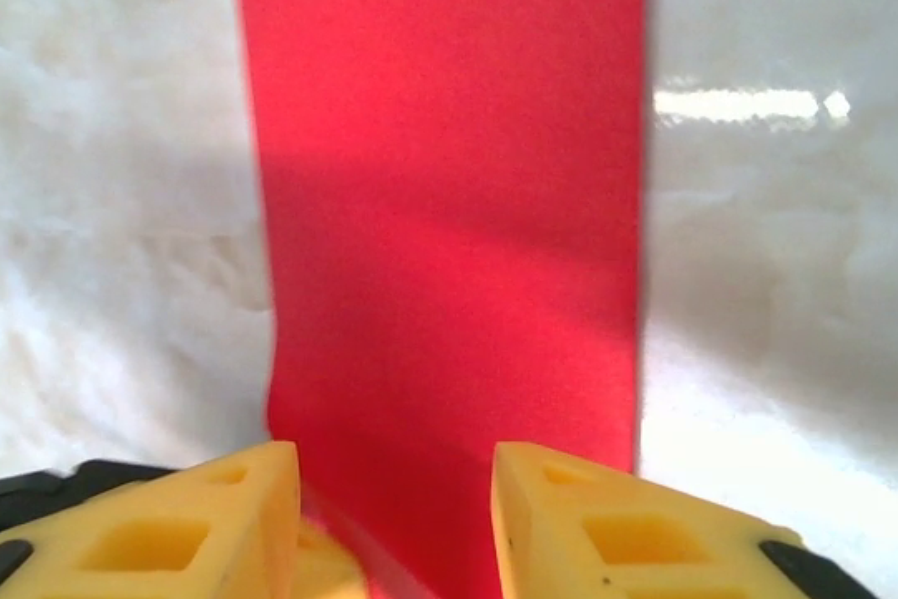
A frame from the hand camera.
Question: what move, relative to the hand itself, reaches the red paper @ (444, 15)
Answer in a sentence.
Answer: You'd move 0.4 inches right, 2.2 inches up and 2.3 inches forward.

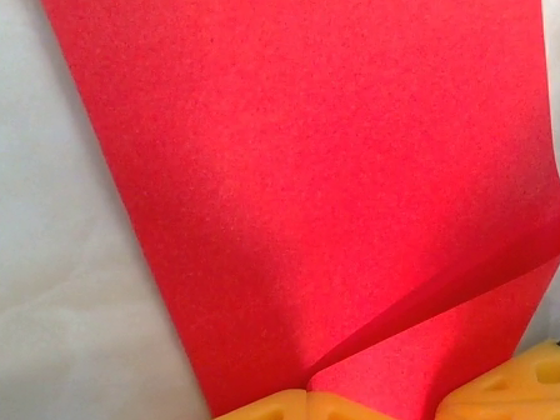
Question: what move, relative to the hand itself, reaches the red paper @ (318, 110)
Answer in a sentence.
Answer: You'd move 0.1 inches right, 2.2 inches up and 0.5 inches forward.

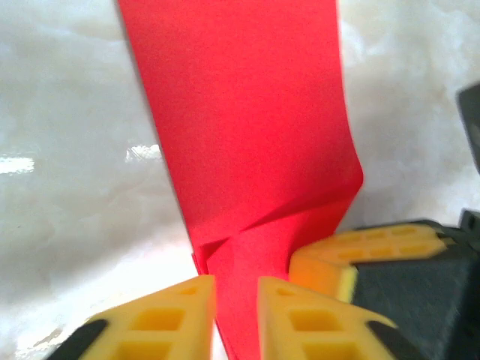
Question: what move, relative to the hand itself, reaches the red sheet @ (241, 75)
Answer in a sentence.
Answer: You'd move 0.0 inches right, 2.3 inches up and 2.2 inches forward.

